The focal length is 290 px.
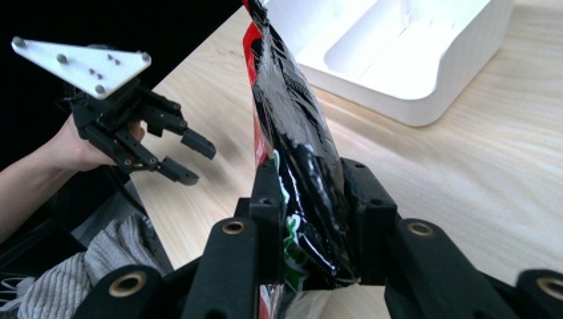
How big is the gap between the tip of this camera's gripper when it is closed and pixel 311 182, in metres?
0.032

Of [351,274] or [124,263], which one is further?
[124,263]

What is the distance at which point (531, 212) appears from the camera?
200mm

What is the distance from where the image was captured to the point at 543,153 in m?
0.215

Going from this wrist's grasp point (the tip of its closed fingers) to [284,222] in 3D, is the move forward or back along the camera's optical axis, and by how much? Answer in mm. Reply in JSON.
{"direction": "back", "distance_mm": 31}

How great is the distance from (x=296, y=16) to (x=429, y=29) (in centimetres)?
16.1

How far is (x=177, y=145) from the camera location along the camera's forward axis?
0.433 metres

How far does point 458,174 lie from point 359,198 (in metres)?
0.200

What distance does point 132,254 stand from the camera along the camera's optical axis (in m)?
0.361

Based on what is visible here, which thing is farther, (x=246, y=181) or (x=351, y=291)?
(x=246, y=181)

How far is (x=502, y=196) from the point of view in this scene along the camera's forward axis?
21.2cm

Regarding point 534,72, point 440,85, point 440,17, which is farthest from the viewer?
point 440,17

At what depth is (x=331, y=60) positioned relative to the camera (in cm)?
29.9

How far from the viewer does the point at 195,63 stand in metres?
0.551

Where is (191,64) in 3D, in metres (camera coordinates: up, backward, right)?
(0.182, -0.554, -0.172)

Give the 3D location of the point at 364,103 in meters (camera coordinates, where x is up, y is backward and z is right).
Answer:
(0.058, -0.296, 0.086)

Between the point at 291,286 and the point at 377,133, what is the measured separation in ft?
0.774

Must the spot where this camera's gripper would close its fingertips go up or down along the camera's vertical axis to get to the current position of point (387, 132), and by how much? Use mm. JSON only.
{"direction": "up", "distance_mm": 33}

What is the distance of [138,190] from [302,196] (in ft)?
1.305

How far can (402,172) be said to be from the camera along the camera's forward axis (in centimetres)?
25.6

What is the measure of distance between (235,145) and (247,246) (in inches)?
12.48

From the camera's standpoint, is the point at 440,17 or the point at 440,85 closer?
the point at 440,85

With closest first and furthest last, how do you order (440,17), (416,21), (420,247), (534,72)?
(420,247) → (534,72) → (440,17) → (416,21)

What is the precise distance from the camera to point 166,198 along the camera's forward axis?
379mm

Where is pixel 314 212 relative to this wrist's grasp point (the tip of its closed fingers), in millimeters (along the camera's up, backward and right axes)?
(-8, 33, 0)

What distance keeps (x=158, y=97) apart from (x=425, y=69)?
28.9 cm

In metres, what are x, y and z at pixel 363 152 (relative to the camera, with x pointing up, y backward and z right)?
(0.007, -0.284, 0.081)
